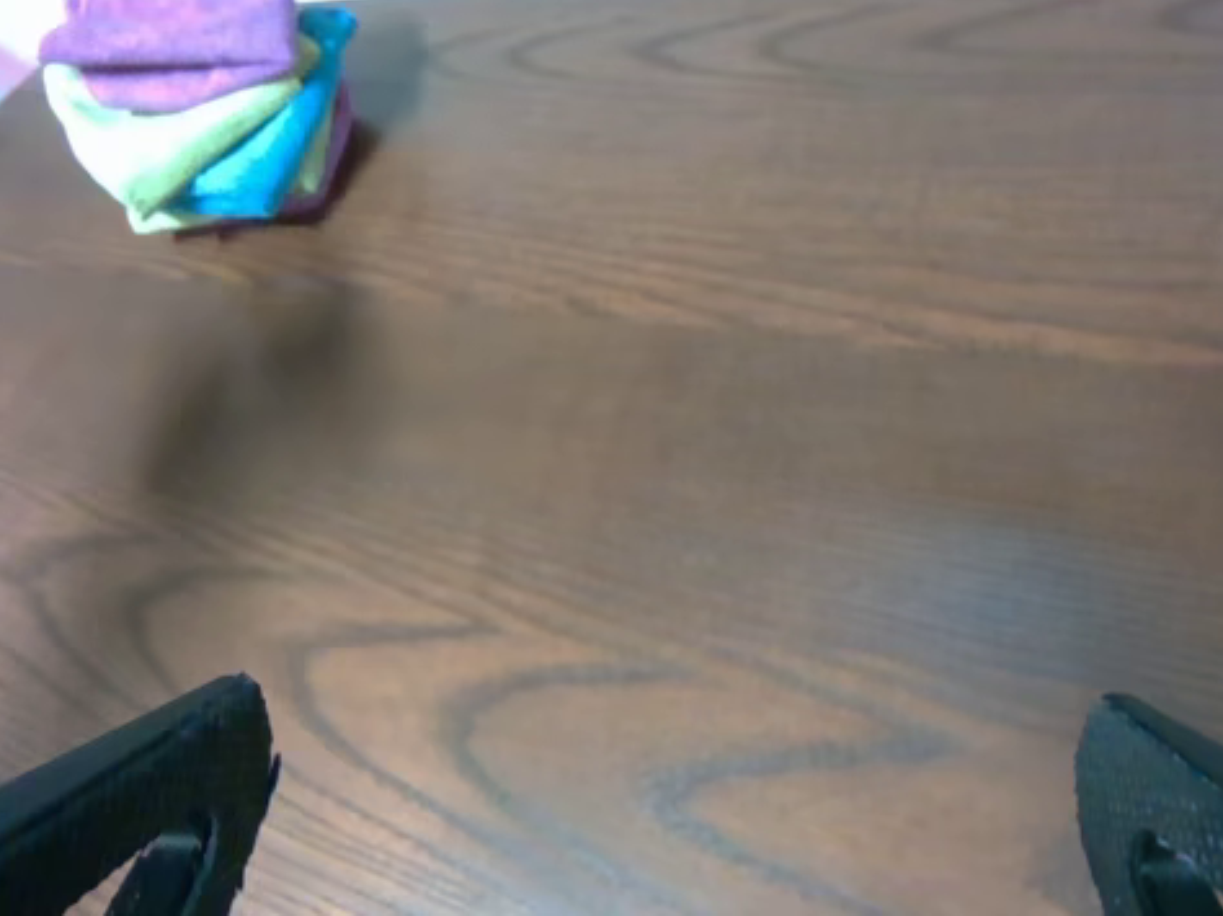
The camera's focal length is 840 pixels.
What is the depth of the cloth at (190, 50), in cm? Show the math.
Physical size ≈ 15.1 cm
Endpoints: (39, 50), (292, 50)
Size in pixels = 292 - 39 = 253 px
Distance from the camera = focal length × physical size / size in pixels = 840 × 15.1 / 253 = 50.1 cm
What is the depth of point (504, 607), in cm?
37.8
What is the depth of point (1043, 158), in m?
0.445
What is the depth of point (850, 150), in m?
0.486
